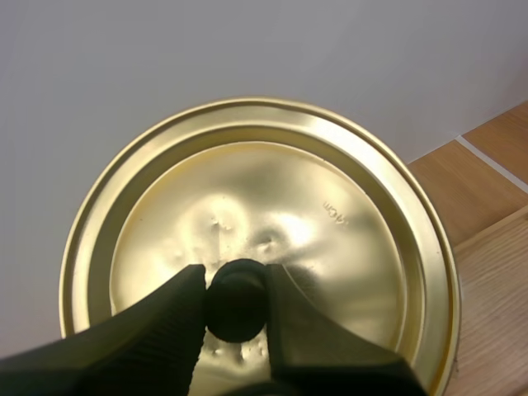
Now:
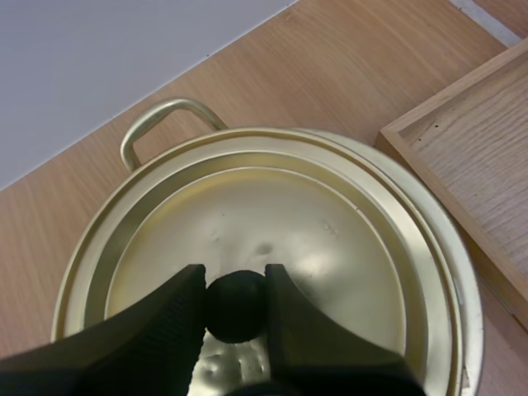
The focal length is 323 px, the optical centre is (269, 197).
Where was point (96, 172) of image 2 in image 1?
hidden
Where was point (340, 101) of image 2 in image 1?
hidden
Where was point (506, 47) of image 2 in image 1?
hidden
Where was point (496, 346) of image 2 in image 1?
out of view
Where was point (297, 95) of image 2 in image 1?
hidden
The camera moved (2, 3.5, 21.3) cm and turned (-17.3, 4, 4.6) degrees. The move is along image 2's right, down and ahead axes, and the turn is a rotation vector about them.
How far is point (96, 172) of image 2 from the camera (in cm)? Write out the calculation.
Match in image 1: hidden, so can't triangulate
Depth by eye ≈ 26.1 cm
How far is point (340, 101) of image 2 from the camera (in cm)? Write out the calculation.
Match in image 1: hidden, so can't triangulate
Depth by eye ≈ 24.4 cm
